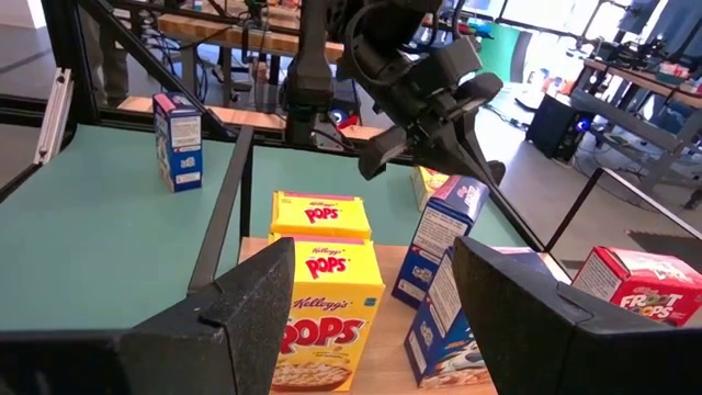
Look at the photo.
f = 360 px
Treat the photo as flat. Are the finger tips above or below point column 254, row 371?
above
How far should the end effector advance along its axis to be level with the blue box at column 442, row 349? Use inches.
roughly 4.3 in
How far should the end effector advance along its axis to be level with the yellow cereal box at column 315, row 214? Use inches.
roughly 5.5 in
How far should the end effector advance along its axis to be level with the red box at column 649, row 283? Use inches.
roughly 5.2 in
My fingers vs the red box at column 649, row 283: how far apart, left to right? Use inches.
8.5 in to the right
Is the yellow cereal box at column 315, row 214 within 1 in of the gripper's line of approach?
no
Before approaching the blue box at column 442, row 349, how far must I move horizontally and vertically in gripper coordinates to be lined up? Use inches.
2.3 in to the right, 5.6 in down
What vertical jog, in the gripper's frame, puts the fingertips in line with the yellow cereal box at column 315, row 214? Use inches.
1.9 in down
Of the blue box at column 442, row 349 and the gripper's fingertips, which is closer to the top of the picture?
the gripper's fingertips
